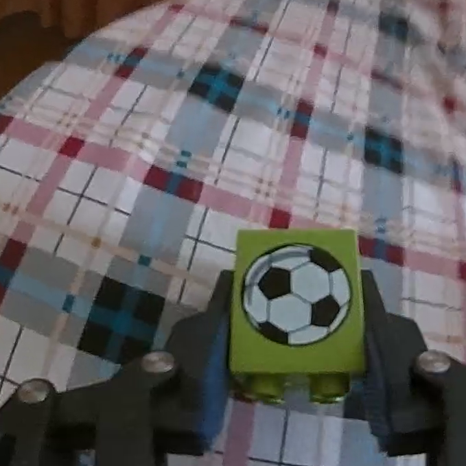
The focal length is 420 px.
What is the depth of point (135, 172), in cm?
14.2
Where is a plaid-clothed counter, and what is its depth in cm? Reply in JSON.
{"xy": [102, 189], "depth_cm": 13.4}
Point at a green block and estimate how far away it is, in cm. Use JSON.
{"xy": [296, 303], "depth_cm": 9.6}
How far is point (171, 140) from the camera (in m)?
0.155
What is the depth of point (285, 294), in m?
0.097
